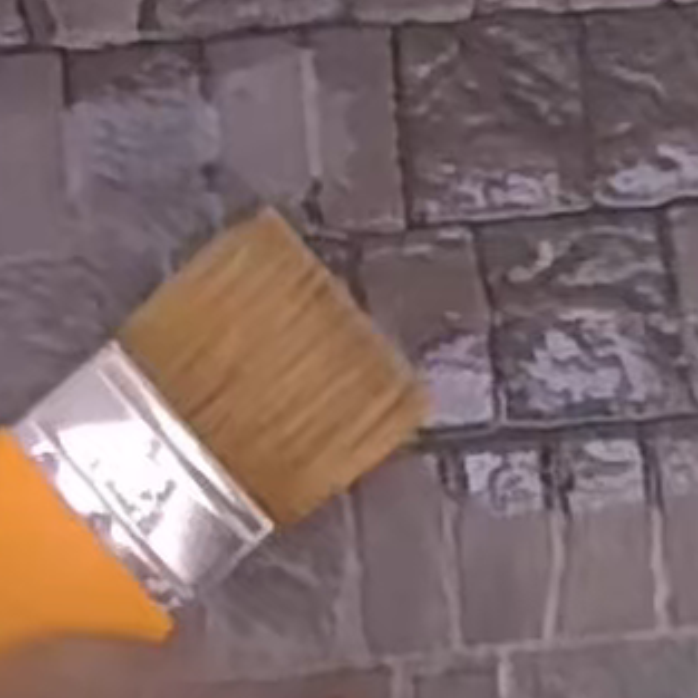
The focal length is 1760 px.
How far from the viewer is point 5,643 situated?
49.8cm

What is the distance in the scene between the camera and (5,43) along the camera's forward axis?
0.512 m

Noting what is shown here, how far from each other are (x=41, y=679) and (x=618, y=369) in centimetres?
18.7

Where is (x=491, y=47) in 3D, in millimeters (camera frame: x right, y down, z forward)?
(42, -89, 520)

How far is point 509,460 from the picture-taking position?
1.695 ft

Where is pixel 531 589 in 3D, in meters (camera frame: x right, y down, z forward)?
(0.053, 0.070, 0.518)

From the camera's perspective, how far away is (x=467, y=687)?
1.691ft

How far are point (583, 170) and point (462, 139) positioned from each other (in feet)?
0.121

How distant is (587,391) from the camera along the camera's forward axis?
20.39 inches

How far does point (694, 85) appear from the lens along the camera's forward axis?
20.58 inches

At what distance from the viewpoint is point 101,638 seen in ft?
1.639

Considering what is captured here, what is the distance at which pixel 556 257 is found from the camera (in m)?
0.518

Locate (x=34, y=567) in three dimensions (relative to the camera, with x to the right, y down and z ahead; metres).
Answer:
(-0.087, 0.060, 0.494)

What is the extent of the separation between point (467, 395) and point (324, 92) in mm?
98

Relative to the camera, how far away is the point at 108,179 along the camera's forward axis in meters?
0.512
